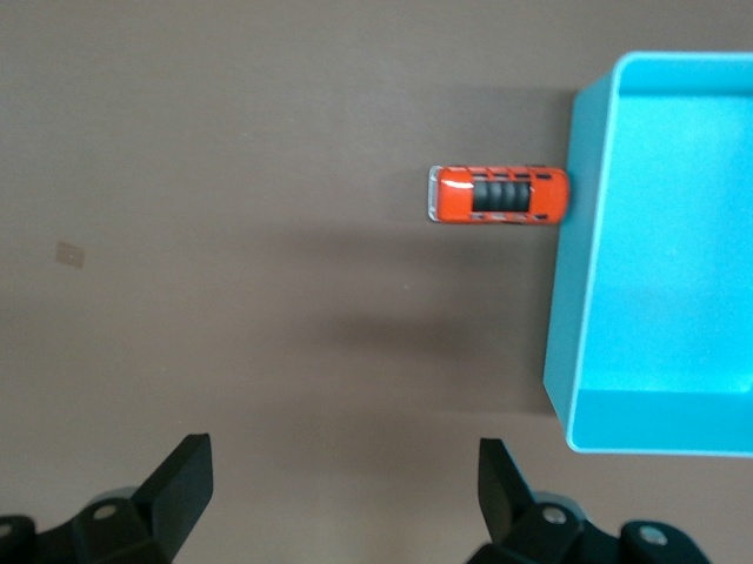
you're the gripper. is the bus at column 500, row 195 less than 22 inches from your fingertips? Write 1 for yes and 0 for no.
1
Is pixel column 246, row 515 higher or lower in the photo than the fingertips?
lower
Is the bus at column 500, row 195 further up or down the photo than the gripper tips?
up
